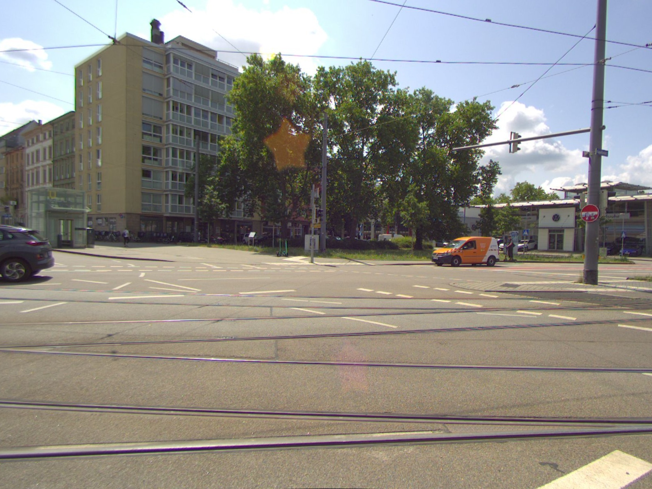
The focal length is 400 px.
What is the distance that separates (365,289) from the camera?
11.1 meters

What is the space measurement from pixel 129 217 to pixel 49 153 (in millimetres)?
27071

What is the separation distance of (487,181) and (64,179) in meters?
57.8

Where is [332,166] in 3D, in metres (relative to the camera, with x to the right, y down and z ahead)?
(0.67, -7.77, 41.77)

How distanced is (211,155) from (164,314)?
1938 inches

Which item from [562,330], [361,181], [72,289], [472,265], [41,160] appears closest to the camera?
[562,330]

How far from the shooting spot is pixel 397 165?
4916 centimetres

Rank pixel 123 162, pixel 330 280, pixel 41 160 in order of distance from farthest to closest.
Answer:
pixel 41 160 → pixel 123 162 → pixel 330 280

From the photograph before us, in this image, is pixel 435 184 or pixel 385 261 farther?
pixel 435 184

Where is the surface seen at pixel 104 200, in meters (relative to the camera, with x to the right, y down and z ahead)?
(-27.11, -5.14, 49.84)

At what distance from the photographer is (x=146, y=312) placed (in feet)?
24.8

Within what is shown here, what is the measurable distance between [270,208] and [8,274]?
22.6 meters

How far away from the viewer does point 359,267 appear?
20079mm

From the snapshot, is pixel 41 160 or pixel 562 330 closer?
pixel 562 330

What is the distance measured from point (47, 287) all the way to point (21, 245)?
1669 mm

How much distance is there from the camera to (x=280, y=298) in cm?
947

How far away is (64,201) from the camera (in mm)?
30736

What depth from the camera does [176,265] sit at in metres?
18.8

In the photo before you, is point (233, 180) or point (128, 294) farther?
point (233, 180)

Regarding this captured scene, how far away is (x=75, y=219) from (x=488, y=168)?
131 ft

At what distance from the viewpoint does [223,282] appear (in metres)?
12.4

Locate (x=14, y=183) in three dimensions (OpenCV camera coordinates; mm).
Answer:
(-57182, -10618, 75004)

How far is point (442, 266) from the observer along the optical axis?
69.2ft
